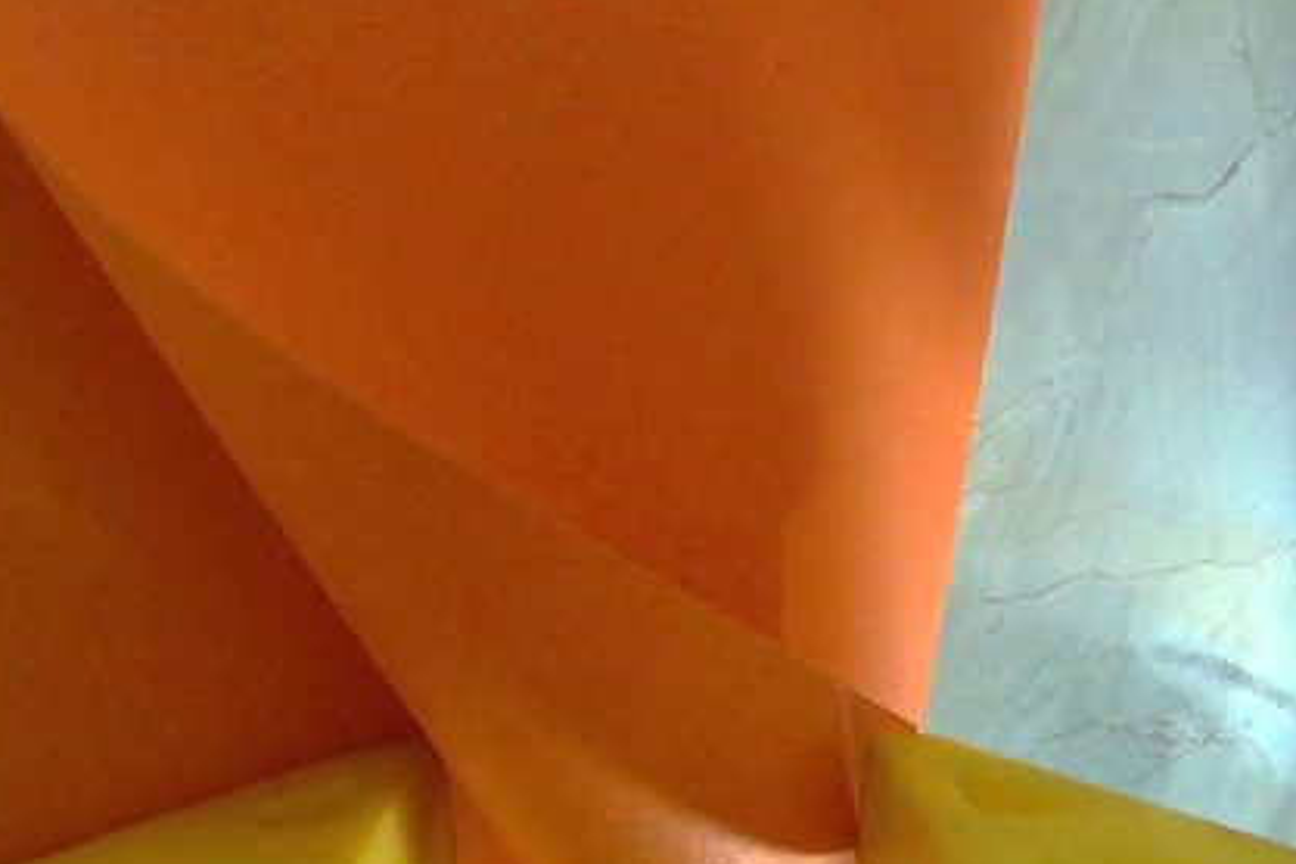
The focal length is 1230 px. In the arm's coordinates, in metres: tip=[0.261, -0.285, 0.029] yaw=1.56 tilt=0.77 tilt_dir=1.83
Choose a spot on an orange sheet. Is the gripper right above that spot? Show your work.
Orange sheet: at (464, 234)
Spot straight below the gripper: (648, 801)
Offset right in the picture ≈ -0.007 m
Offset up in the picture ≈ 0.043 m
Picture right, in the arm's axes = (cos(yaw), sin(yaw)) = (cos(1.56), sin(1.56)) = (0.011, 1.000)
Picture up, in the arm's axes = (-sin(yaw), cos(yaw)) = (-1.000, 0.011)
Move = offset right × picture right + offset up × picture up = -0.007 × (0.011, 1.000) + 0.043 × (-1.000, 0.011) = (-0.043, -0.007) m
New position = tip + move = (0.261, -0.285) + (-0.043, -0.007) = (0.218, -0.292) m
Distance to move = √((-0.043)² + (-0.007)²) = 0.044 m
Lined up (within 0.02 m)? 0.044 ≥ 0.02, so no
